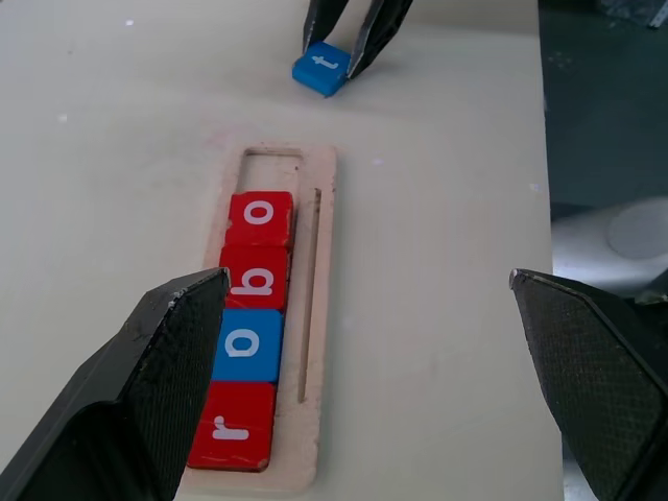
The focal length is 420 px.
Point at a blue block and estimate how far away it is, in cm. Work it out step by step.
Location: (320, 68)
Opposite edges: (302, 56), (345, 79)
Span in pixels = sqrt((345 - 302)^2 + (79 - 56)^2) = 49 px
Real span ≈ 3.1 cm
Depth = focal length * real span / span in pixels = 420 * 3.1 / 49 = 26.6 cm
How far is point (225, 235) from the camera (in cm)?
19.7
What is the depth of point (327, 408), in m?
0.169
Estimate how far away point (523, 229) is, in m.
0.212
